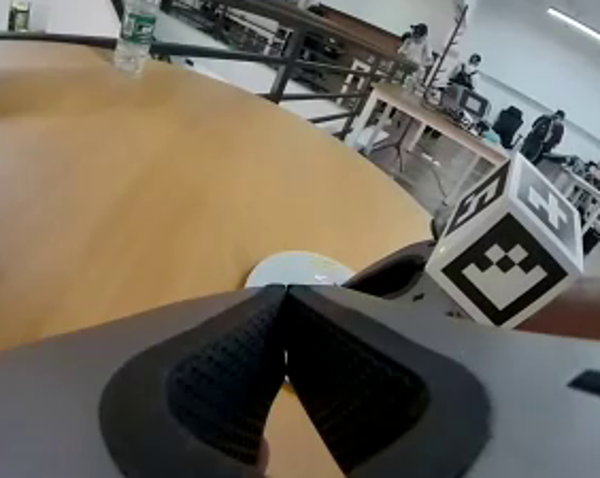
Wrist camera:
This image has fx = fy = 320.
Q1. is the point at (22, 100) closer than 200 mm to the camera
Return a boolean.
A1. False

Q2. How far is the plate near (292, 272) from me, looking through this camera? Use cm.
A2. 34 cm.

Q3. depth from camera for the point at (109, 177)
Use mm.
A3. 314 mm.

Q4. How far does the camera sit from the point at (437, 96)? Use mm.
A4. 2436 mm.

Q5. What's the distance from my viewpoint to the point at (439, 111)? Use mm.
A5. 2049 mm.

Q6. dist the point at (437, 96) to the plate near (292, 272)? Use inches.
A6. 106 in.

